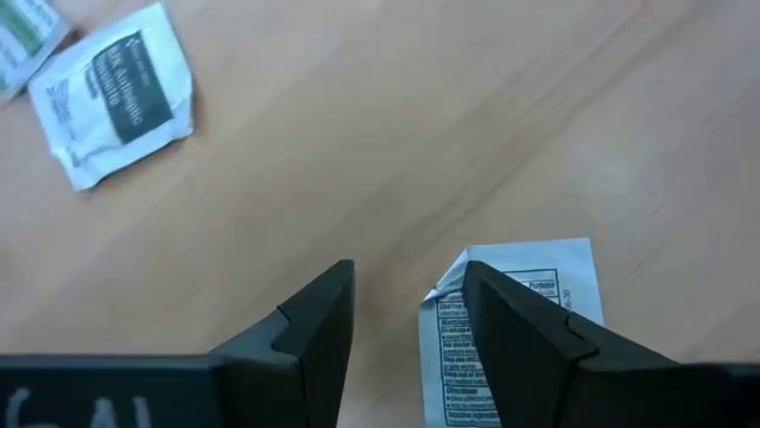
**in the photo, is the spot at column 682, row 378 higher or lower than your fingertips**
In the photo, the spot at column 682, row 378 appears lower than the fingertips.

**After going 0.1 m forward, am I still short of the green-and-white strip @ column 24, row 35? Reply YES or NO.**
NO.

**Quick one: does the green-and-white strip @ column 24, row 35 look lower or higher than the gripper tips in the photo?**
In the photo, the green-and-white strip @ column 24, row 35 appears higher than the gripper tips.

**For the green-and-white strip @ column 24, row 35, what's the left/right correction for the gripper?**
Just about 0.148 m left.

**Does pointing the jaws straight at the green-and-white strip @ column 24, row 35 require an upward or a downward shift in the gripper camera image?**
Up, in the image.

